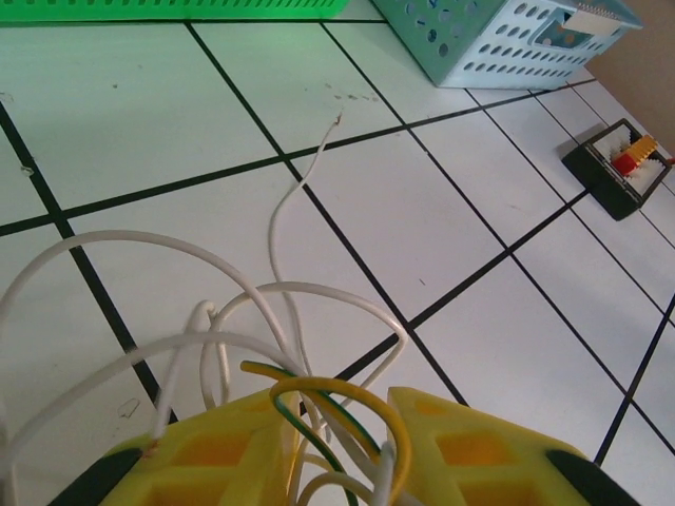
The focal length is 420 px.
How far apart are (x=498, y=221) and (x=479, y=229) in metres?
0.021

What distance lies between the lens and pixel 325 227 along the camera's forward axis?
193mm

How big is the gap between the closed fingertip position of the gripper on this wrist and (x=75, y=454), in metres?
0.077

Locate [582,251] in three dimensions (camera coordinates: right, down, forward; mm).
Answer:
(169, -3, 283)

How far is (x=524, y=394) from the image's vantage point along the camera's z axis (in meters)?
0.193

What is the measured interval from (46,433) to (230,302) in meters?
0.064

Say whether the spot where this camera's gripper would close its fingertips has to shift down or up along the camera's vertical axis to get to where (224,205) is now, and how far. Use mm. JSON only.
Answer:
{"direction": "up", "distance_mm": 55}

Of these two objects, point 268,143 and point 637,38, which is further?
point 637,38

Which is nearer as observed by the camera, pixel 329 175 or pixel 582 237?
pixel 329 175

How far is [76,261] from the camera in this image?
137mm

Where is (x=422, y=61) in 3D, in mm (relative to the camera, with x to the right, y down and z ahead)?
(65, -145, 311)

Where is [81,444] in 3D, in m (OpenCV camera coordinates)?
(-0.070, 0.052, 0.113)

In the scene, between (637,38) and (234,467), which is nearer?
(234,467)

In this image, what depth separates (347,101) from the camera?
251 mm

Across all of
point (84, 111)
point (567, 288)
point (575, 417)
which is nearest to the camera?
point (84, 111)

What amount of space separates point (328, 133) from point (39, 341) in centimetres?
16.4

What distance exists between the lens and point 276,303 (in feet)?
0.532

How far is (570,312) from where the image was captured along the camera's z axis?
0.791 ft

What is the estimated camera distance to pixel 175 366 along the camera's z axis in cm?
13.2

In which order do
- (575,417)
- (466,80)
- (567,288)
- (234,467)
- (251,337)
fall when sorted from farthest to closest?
1. (466,80)
2. (567,288)
3. (575,417)
4. (251,337)
5. (234,467)

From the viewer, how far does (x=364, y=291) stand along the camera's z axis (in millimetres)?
183

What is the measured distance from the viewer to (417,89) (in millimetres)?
296

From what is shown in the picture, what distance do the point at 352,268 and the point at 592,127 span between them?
36.6 centimetres

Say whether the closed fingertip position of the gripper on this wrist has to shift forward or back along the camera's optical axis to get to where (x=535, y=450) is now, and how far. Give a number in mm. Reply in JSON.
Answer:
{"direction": "back", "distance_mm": 30}

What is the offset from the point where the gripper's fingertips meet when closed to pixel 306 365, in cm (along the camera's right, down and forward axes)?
(-1.2, 0.6, 6.0)

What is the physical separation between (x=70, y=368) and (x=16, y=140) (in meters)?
0.088

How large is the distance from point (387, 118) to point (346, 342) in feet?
0.510
